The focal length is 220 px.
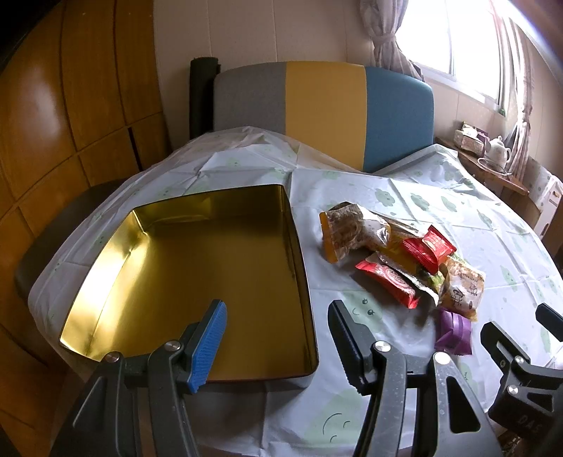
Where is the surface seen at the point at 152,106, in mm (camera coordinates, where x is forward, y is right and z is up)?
(1011, -793, 897)

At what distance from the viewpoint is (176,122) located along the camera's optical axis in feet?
3.957

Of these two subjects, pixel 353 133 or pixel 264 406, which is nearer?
pixel 264 406

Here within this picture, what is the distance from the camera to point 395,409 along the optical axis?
0.041 metres

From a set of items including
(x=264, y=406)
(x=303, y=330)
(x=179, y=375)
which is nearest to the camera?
(x=179, y=375)

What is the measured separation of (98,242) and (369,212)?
0.503 meters

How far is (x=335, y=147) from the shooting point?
89.9 cm

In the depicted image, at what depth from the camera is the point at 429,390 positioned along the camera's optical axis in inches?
1.95

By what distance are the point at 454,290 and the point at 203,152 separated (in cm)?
78.3

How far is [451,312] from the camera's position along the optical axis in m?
0.178

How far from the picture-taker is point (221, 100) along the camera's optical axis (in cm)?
88.7

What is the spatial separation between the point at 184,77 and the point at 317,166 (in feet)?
3.556

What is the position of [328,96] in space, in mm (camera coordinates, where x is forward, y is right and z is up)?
(785, 236, 669)

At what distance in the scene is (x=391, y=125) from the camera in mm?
787

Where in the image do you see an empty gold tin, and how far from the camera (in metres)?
(197,281), 0.257 metres

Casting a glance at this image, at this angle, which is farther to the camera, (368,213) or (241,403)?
(368,213)

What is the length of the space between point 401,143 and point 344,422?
108.5cm

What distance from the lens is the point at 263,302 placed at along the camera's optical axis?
0.755 ft
